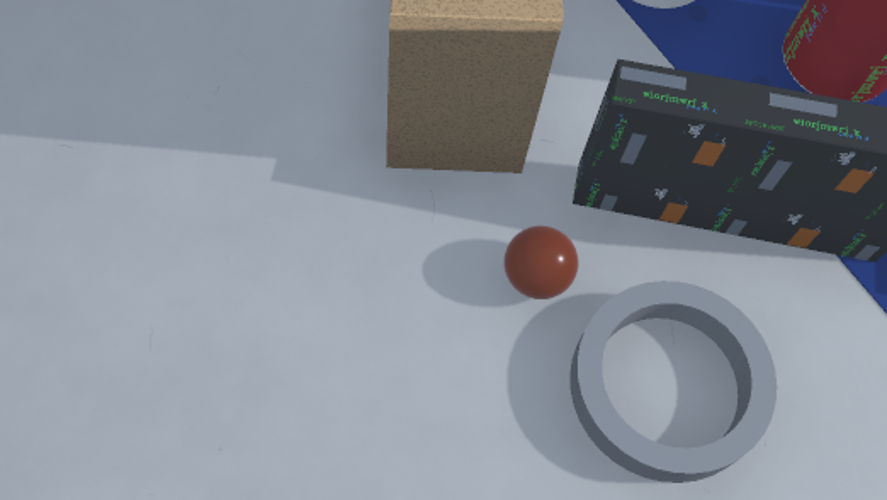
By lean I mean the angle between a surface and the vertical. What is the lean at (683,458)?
about 90°

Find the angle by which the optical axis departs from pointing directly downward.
about 23°

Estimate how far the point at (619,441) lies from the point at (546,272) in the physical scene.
about 9.2cm

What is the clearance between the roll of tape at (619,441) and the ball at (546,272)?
about 2.0cm

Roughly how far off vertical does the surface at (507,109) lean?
about 0°

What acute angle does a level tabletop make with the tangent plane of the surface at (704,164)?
about 90°

